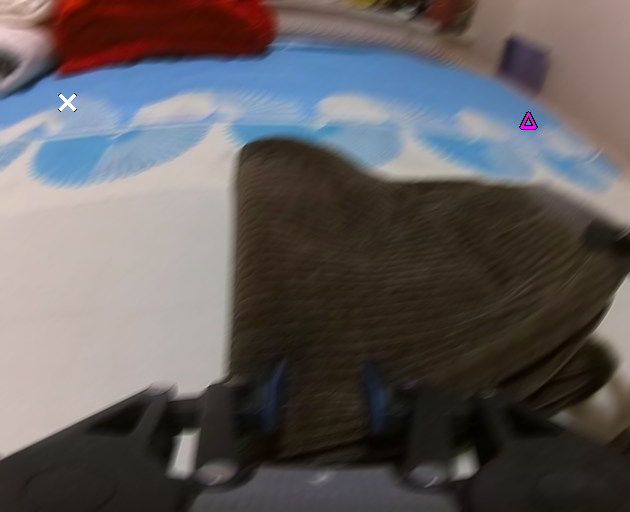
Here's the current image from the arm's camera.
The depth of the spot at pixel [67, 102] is 54.2 cm.
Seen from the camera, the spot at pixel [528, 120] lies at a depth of 81.1 cm.
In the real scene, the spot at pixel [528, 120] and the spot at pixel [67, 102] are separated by 109.3 cm, point to point.
